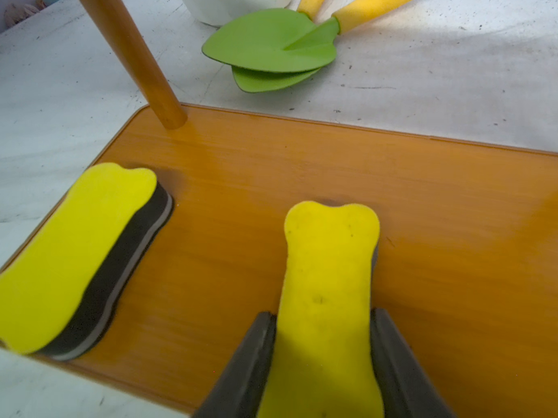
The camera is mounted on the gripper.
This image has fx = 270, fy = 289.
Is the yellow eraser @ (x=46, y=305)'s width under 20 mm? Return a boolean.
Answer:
False
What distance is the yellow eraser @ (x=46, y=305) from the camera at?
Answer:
Around 9.6 cm
